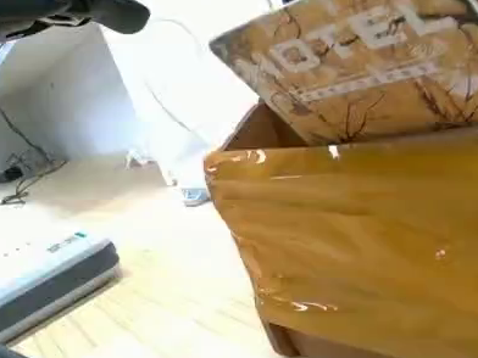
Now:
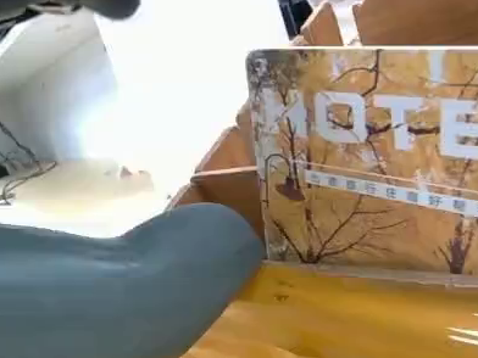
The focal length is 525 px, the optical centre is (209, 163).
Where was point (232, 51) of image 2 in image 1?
hidden
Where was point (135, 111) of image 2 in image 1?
[142, 101]
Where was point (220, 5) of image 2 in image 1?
out of view
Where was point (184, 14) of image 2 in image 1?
[187, 4]
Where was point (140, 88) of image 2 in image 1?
[146, 79]
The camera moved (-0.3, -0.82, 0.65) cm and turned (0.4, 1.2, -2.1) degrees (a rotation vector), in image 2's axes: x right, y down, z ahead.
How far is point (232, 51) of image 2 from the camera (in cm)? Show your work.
Same point in image 1: hidden, so can't triangulate
Depth by eye ~ 51.6 cm
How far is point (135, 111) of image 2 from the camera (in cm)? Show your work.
Same point in image 1: (142, 101)
Lens distortion: small
With the camera's turn undone = (142, 101) rotated by (-0.4, -1.2, 2.1) degrees = (133, 102)
Parallax in y = 102 - 111 = -9 px, too small to triangulate
Depth by eye ~ 46.5 cm
